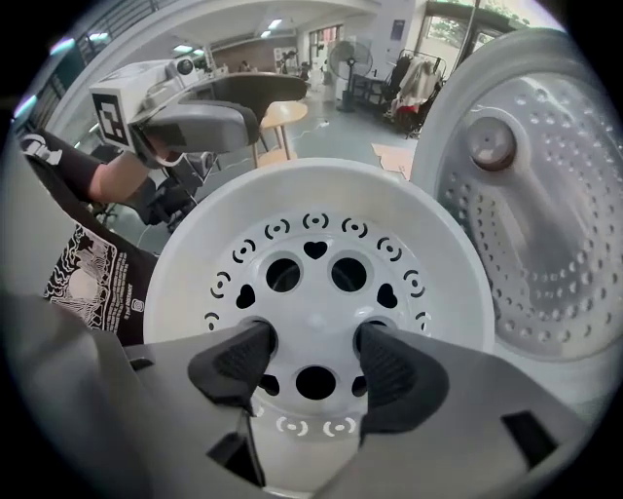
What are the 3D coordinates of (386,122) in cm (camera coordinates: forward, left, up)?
(318.9, -211.7, 376.2)

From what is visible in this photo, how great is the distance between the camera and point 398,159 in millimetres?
2492

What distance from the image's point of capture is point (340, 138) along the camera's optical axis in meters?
2.729

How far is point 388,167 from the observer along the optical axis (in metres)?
2.376

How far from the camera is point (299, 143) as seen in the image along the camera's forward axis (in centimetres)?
265.8

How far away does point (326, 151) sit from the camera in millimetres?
2529

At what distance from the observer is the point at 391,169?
236.1 centimetres

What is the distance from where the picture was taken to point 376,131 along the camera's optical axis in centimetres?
293.7

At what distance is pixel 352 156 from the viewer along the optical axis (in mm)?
2471

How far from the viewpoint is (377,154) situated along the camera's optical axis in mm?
2515
